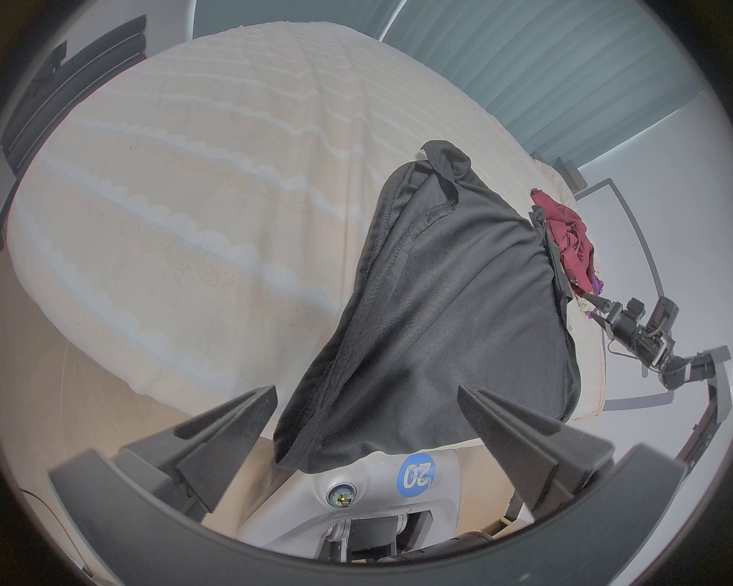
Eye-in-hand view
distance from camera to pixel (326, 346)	12.5 centimetres
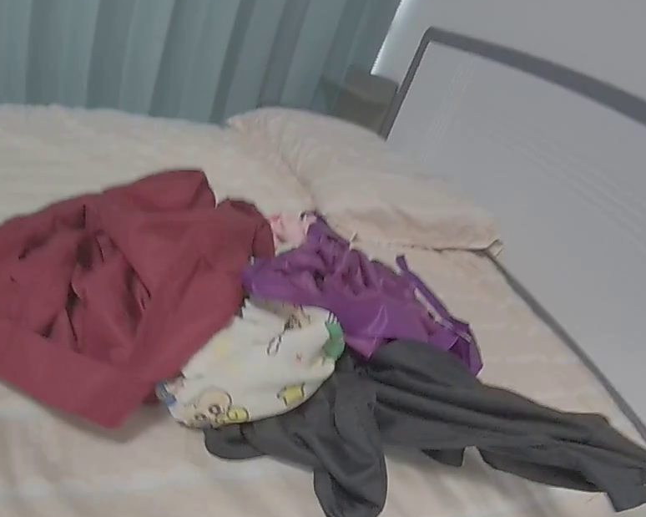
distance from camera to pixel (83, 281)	35.9 centimetres
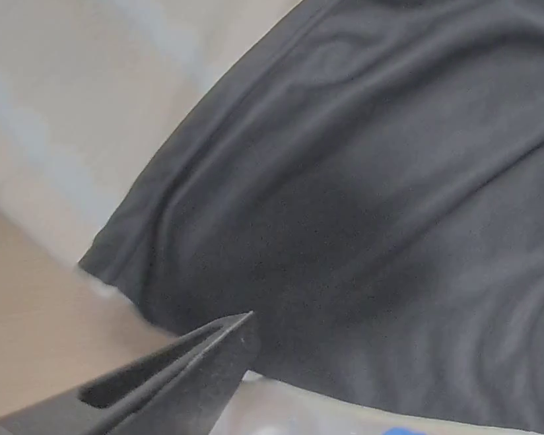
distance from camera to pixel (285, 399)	16.4 centimetres
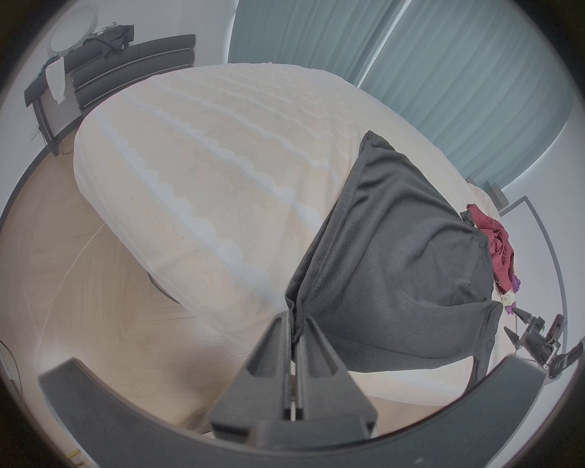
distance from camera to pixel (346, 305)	12.1 centimetres
